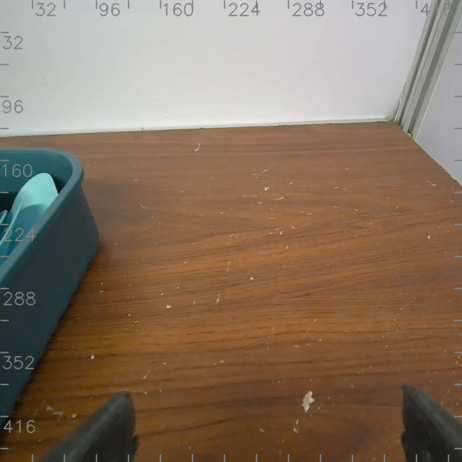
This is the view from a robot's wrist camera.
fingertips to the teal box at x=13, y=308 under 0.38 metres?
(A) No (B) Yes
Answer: B
